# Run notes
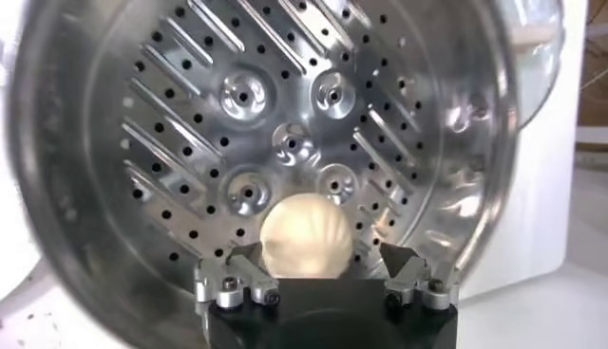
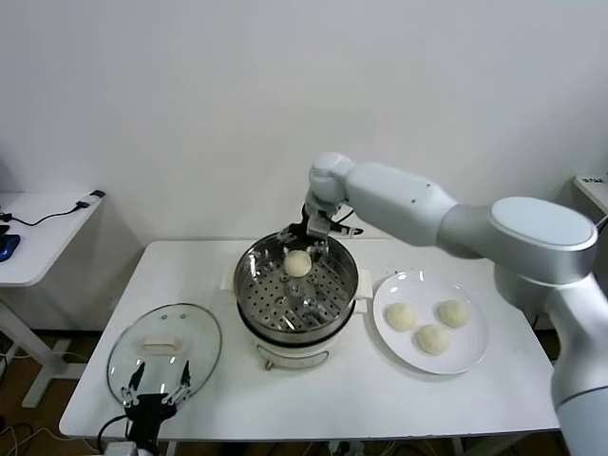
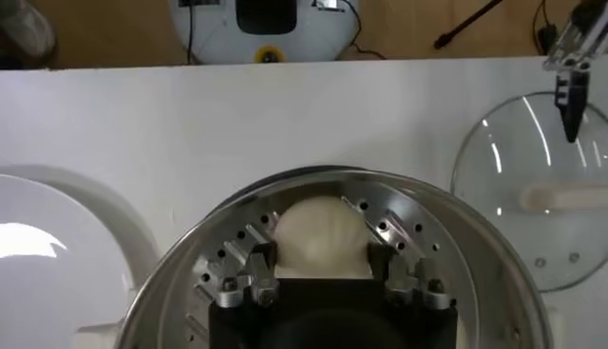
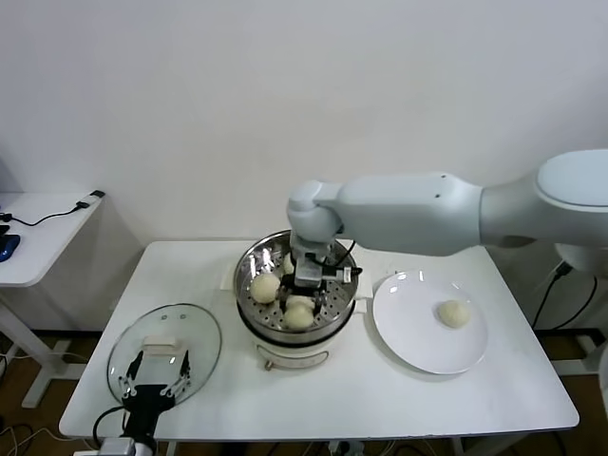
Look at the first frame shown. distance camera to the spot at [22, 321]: 352mm
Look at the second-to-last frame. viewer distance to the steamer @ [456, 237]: 269mm
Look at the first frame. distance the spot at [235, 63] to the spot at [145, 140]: 89mm
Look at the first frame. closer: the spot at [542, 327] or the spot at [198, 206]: the spot at [198, 206]
